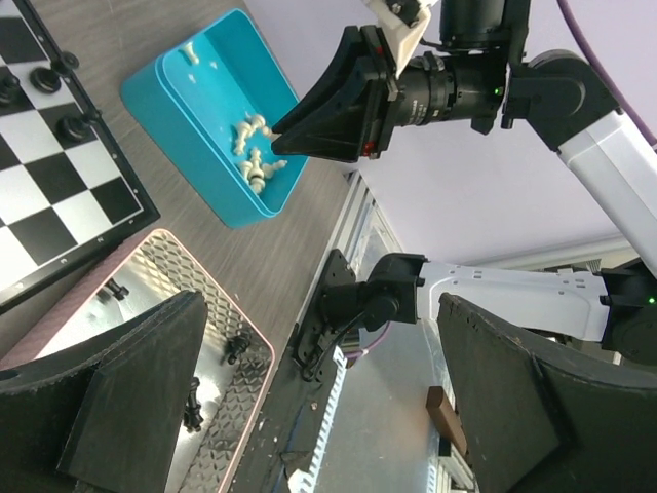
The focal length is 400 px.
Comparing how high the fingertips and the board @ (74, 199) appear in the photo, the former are lower.
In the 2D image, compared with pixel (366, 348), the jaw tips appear higher.
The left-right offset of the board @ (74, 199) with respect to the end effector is 18.3 cm to the left.
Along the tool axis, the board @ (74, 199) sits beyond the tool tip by 13.5 cm.
